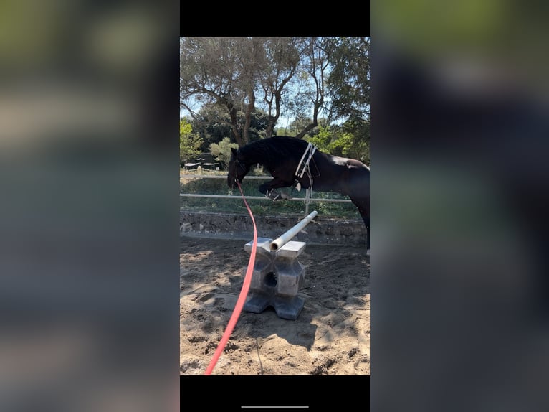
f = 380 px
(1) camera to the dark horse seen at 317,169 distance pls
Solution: ~198 inches
